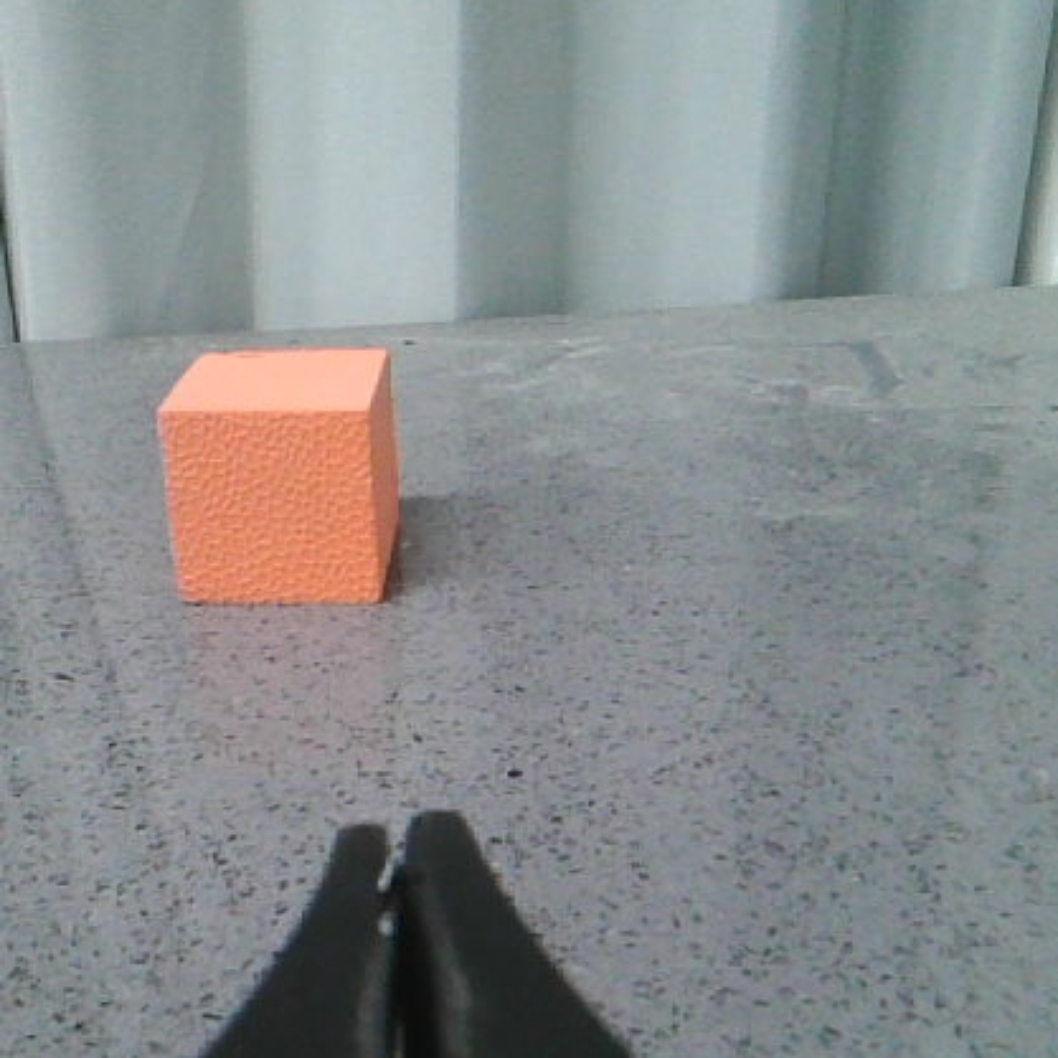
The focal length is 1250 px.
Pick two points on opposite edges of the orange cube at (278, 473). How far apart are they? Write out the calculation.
Physical size ~ 8.2 cm
Edge pixels: (275, 348), (283, 604)
Size in pixels = sqrt((283 - 275)**2 + (604 - 348)**2) = 256 px
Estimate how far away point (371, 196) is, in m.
0.645
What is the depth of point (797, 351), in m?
0.579
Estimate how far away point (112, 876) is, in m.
0.258
